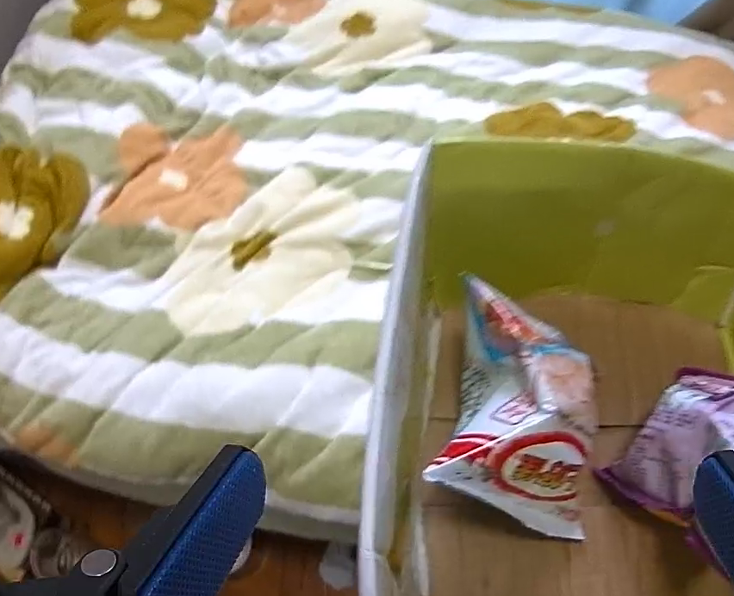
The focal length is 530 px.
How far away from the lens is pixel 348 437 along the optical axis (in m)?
0.495

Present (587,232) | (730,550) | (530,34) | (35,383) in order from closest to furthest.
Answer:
(730,550) < (587,232) < (35,383) < (530,34)

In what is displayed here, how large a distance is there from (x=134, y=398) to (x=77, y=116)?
0.444 m

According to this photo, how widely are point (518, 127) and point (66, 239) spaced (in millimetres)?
666

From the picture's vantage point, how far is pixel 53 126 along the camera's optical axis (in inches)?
26.37

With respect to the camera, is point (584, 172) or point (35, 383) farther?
point (35, 383)

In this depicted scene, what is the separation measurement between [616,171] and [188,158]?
0.631 meters

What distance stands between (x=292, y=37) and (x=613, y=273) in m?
0.773

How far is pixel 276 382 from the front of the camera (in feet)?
1.738

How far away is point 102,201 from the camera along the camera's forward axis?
66.3 cm

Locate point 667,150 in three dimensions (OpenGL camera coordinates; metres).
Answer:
(0.457, 0.237, -0.708)

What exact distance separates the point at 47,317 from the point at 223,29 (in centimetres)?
59.9

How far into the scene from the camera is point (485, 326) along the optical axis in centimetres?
27.5

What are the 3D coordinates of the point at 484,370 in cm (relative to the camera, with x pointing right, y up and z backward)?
(6.1, -3.8, -27.0)

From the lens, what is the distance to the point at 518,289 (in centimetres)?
33.9

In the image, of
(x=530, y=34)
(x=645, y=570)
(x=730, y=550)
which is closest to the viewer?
(x=730, y=550)

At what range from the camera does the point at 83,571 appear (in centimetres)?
7.2

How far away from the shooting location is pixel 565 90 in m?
0.802

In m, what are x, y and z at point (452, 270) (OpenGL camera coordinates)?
(0.053, 0.018, -0.327)

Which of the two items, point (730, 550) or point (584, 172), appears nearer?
point (730, 550)

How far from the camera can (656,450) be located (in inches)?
9.61

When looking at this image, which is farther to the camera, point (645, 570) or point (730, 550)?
point (645, 570)

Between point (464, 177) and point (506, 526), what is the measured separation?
19.8 cm
